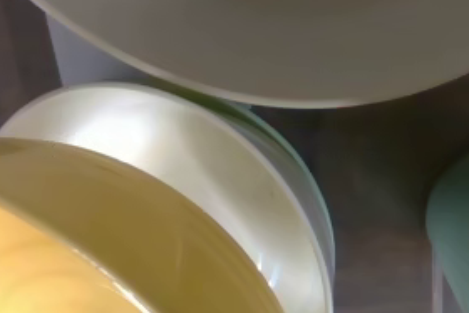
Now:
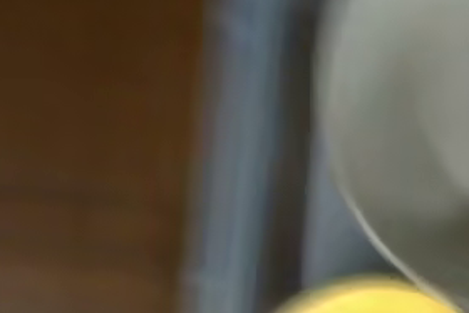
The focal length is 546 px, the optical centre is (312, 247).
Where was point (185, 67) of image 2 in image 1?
out of view
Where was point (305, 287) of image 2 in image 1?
hidden
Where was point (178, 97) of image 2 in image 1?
out of view
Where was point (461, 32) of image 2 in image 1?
out of view
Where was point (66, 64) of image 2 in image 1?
out of view
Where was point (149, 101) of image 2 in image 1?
out of view
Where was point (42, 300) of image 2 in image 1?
out of view
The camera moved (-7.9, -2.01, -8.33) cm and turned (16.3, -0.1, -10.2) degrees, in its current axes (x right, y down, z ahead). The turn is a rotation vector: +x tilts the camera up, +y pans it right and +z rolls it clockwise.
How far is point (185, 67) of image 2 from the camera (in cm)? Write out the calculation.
In image 1: out of view, so can't triangulate
Estimated depth: about 29.3 cm
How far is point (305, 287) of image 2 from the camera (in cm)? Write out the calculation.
In image 1: hidden, so can't triangulate
Estimated depth: about 30.6 cm
